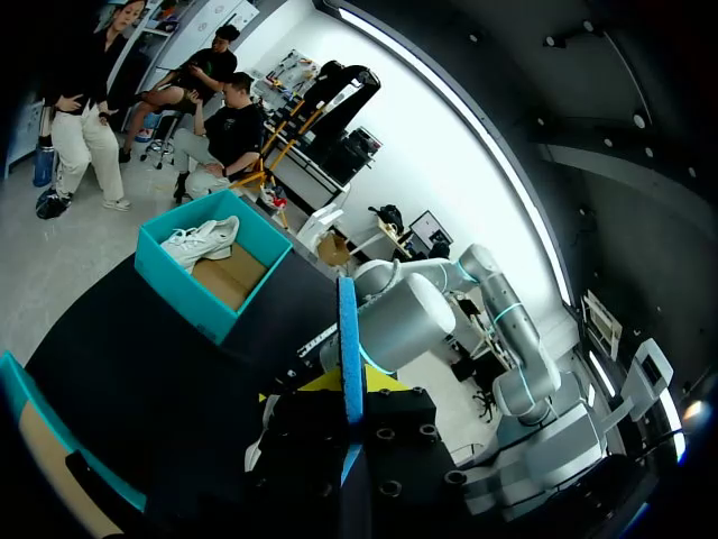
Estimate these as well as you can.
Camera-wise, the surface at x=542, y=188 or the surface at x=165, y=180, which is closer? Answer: The surface at x=165, y=180.
